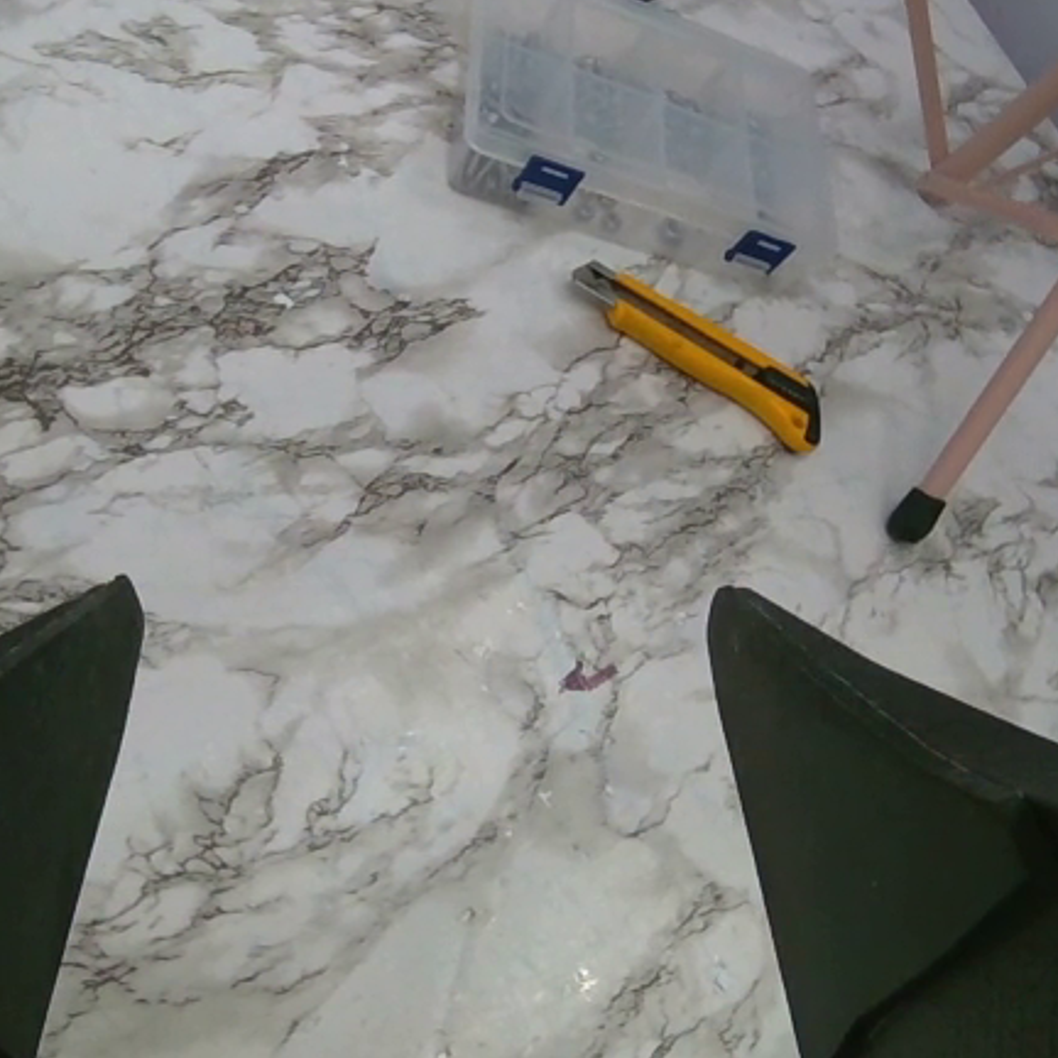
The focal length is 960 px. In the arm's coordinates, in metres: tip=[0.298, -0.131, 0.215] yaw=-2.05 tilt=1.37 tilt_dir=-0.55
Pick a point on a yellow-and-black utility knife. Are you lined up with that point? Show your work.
Yellow-and-black utility knife: pixel (716, 358)
Going straight down, the gripper lands at: (229, 811)
Error right in the image ≈ 0.203 m
Error up in the image ≈ 0.218 m
Image right, in the arm's axes = (cos(yaw), sin(yaw)) = (cos(-2.05), sin(-2.05)) = (-0.461, -0.887)
Image up, in the arm's axes = (-sin(yaw), cos(yaw)) = (0.887, -0.461)
Move = error right × image right + error up × image up = 0.203 × (-0.461, -0.887) + 0.218 × (0.887, -0.461) = (0.100, -0.281) m
Goal = tip + move = (0.298, -0.131) + (0.100, -0.281) = (0.398, -0.412) m
Distance to move = √(0.100² + (-0.281)²) = 0.298 m
Lined up (within 0.02 m)? 0.298 ≥ 0.02, so no
